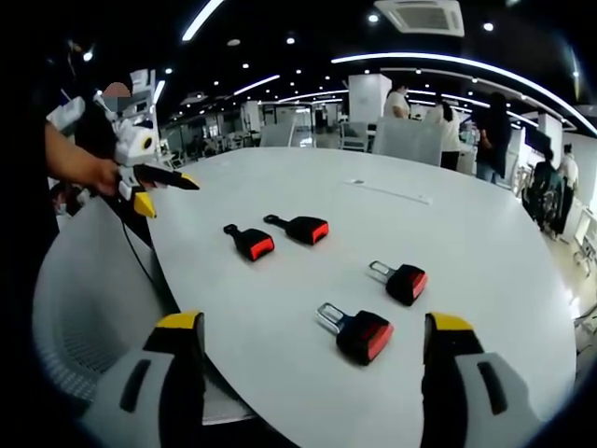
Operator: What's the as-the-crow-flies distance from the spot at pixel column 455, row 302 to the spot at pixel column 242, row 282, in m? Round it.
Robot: ~0.32 meters
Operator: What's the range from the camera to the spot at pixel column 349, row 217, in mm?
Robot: ~434 millimeters
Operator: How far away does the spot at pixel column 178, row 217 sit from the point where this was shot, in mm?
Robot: ~495 millimeters
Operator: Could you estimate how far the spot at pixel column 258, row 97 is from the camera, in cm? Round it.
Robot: ~564 centimeters
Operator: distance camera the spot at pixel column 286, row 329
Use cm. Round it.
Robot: ~21 centimeters
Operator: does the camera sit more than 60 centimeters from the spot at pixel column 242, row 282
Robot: no
